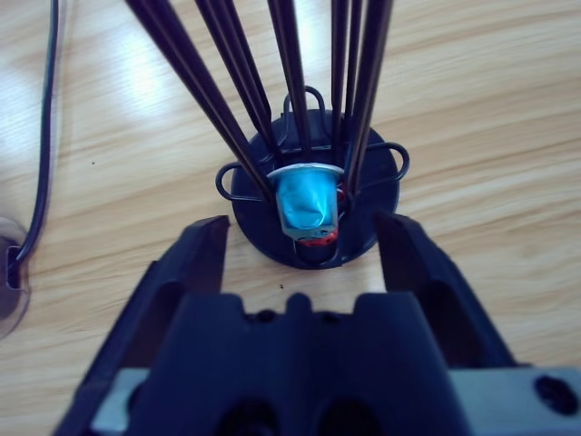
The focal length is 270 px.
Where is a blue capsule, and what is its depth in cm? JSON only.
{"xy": [308, 203], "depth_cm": 10.7}
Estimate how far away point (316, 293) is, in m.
0.17
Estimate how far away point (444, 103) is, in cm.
18.7
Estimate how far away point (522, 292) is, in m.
0.16
